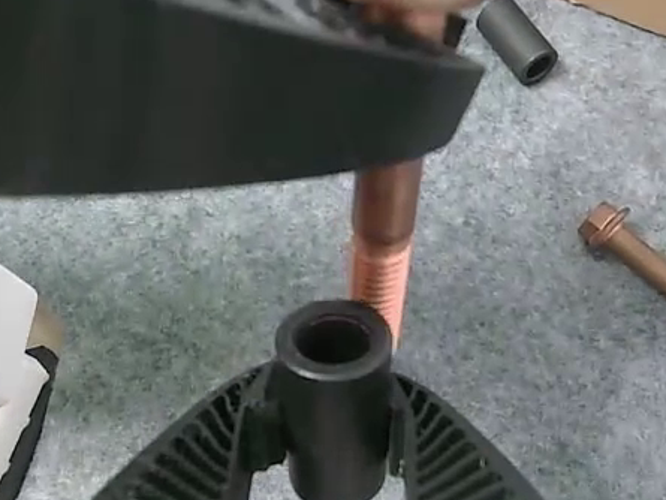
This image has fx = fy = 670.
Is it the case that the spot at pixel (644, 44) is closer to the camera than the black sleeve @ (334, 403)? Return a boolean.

false

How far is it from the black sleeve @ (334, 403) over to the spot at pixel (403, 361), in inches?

5.1

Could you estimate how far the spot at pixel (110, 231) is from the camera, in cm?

26.7

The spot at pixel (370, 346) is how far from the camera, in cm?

10.7

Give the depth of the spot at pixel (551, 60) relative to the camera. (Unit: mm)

268

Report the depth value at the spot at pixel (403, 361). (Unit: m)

0.233

